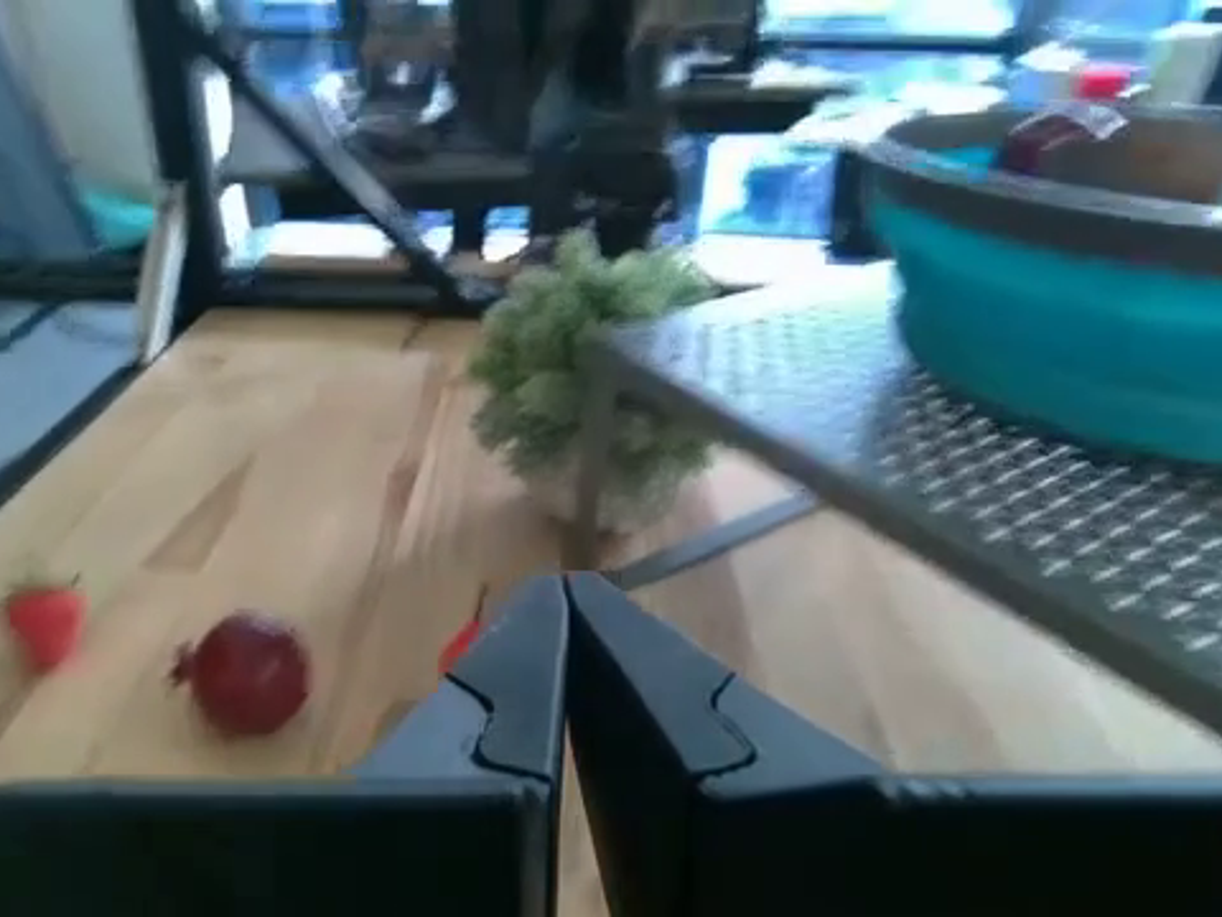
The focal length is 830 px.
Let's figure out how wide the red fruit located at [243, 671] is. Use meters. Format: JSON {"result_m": 0.044}
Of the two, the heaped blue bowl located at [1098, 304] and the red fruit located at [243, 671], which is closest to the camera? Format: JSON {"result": "heaped blue bowl"}
